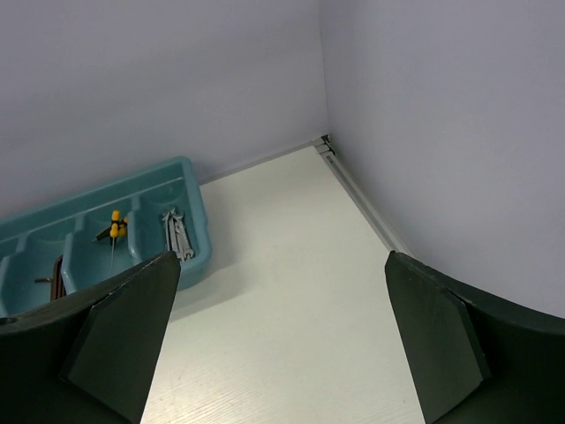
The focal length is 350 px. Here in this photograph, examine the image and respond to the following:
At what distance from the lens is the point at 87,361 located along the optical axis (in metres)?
0.083

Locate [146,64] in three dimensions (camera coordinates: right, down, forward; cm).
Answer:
(-23.7, -26.1, 61.4)

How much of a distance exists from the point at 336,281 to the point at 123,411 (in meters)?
0.497

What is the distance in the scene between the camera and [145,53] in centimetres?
60.2

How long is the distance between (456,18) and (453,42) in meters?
0.024

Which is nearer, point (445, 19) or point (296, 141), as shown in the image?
point (445, 19)

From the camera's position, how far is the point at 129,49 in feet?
1.936

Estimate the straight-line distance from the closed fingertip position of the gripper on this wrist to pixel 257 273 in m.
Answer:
0.472

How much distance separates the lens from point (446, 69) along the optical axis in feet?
1.251

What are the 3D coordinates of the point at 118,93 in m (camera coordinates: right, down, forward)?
(-0.295, -0.215, 0.633)

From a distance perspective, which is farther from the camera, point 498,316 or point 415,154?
point 415,154

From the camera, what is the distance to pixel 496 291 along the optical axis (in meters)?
0.430

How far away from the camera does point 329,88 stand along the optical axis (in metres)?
0.732

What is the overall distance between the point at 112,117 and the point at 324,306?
1.713ft

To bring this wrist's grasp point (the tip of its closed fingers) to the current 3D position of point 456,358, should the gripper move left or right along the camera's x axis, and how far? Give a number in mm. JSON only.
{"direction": "right", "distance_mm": 45}

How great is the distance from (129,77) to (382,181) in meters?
0.495

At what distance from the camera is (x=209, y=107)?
2.325 ft

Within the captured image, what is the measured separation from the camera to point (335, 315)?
0.535 meters

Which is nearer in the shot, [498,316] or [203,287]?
[498,316]

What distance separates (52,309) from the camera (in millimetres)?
86

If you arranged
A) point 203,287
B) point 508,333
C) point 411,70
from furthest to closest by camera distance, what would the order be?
1. point 203,287
2. point 411,70
3. point 508,333

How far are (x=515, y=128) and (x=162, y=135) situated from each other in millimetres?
614

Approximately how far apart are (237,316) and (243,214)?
222mm

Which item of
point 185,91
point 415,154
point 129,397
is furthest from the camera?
point 185,91

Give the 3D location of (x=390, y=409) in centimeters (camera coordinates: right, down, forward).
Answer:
(14.2, 25.4, 44.0)

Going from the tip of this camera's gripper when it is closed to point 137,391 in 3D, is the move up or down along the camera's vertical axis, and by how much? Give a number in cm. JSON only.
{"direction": "down", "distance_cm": 3.7}

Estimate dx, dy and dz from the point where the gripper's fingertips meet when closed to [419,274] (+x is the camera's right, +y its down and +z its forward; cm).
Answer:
(4.5, 0.0, -3.7)
